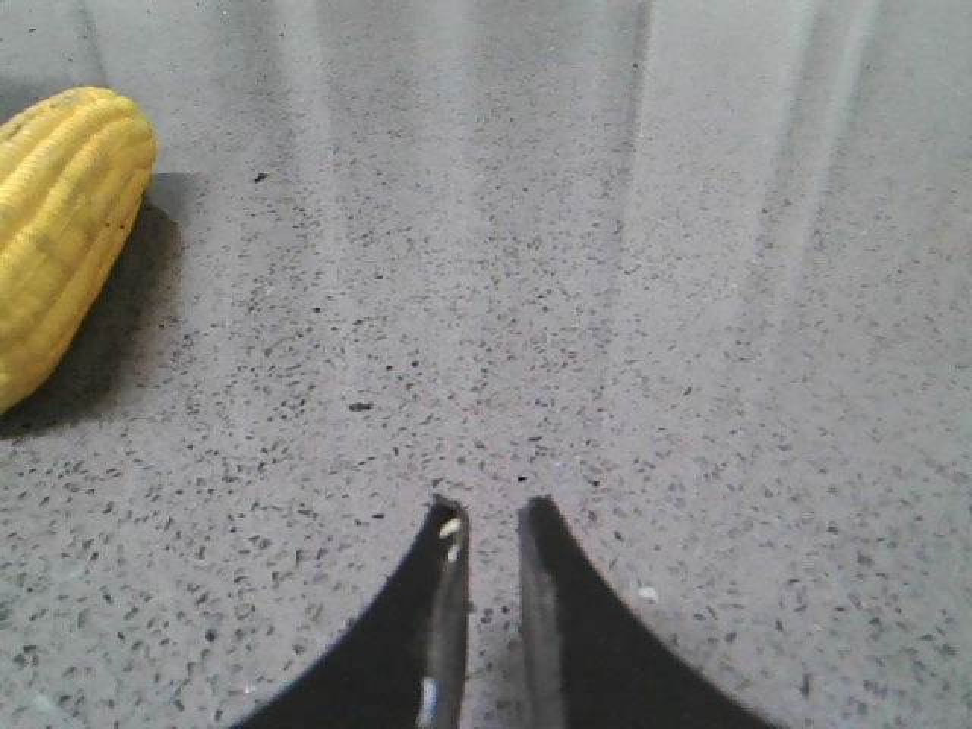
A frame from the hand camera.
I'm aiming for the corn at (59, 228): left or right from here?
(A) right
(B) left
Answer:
B
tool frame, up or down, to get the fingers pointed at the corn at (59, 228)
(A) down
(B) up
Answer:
B
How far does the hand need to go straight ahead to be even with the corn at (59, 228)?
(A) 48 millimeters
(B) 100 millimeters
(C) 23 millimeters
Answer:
B
